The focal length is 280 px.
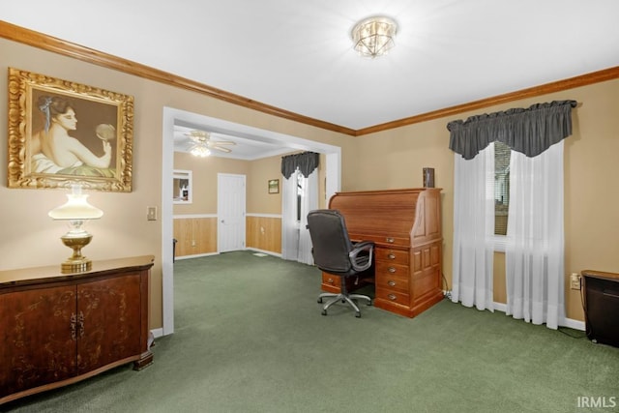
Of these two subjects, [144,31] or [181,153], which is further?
[181,153]

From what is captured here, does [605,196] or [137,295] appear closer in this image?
[137,295]

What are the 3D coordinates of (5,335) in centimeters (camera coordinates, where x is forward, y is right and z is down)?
(160, -177, 75)

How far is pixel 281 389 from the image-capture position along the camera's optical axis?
72.1 inches

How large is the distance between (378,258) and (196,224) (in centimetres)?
466

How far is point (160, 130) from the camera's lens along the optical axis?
256 cm

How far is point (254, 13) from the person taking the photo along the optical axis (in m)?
1.76

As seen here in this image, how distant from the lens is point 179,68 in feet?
8.16

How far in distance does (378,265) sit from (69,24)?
3476mm

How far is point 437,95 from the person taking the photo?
313 centimetres

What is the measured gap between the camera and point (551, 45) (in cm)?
213

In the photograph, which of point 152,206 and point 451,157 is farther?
point 451,157

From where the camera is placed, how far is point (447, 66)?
8.08 ft

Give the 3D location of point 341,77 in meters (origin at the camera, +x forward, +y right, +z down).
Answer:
(2.69, 0.32, -1.26)

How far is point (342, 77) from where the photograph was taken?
269cm

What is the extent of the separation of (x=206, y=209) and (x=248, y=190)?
1229 millimetres

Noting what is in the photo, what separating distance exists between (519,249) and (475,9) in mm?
2439

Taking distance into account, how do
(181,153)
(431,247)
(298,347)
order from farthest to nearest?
(181,153) → (431,247) → (298,347)

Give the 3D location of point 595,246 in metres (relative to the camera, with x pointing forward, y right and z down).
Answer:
(2.63, 2.73, 0.38)

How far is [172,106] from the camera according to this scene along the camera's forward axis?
2645mm

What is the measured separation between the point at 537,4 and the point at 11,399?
155 inches

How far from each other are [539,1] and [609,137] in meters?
1.78

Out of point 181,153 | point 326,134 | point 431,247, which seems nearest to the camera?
point 431,247
